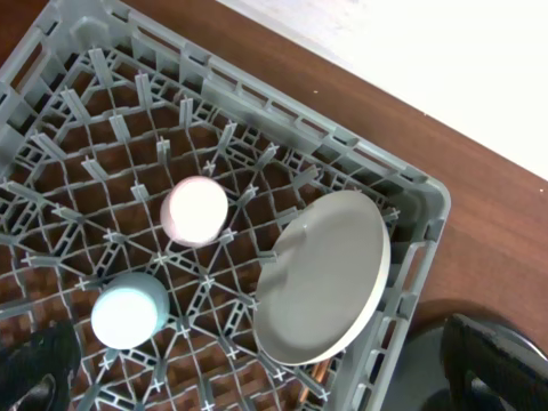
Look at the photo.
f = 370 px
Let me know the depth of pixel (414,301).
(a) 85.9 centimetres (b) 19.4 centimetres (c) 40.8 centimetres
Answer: (c) 40.8 centimetres
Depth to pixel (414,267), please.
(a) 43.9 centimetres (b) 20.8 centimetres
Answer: (a) 43.9 centimetres
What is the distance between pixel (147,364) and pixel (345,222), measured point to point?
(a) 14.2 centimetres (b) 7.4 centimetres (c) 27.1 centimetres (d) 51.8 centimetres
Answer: (c) 27.1 centimetres
